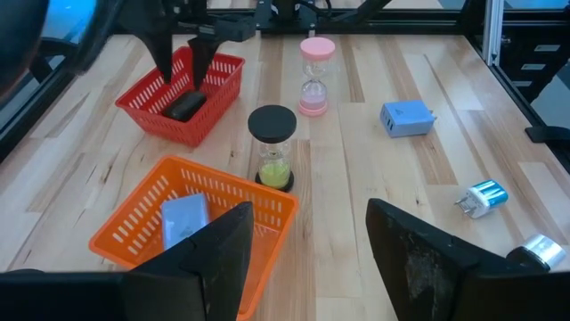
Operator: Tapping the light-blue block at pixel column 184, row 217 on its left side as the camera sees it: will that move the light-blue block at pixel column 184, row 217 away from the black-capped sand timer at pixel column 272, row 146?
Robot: no
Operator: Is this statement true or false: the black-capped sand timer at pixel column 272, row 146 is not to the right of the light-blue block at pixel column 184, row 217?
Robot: false
